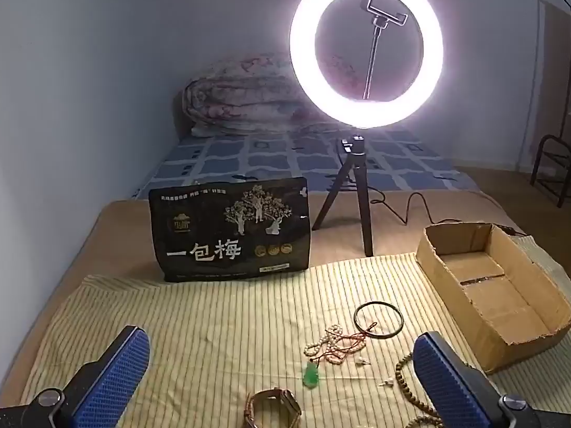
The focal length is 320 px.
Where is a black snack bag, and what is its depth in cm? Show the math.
Position in the image: (217, 229)
Edges: (152, 235), (309, 224)
Span in pixels = sqrt((309 - 152)^2 + (235 - 224)^2) = 157 px
Physical span ≈ 23.1 cm
Distance = focal length * physical span / span in pixels = 320 * 23.1 / 157 = 47.1 cm
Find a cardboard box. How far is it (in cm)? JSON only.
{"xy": [506, 307], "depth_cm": 39.4}
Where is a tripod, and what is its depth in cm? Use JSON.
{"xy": [356, 150], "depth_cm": 49.5}
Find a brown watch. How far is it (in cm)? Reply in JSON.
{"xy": [277, 394], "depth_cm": 31.2}
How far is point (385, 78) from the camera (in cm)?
43.3
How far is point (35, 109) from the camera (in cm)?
38.8
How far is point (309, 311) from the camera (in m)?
0.430
